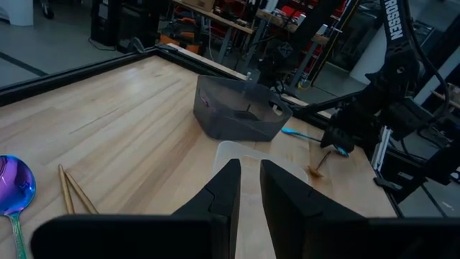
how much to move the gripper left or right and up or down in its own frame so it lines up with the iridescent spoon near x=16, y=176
Left: 23.9 cm and down: 7.3 cm.
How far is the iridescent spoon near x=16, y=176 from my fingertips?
Approx. 27.6 cm.
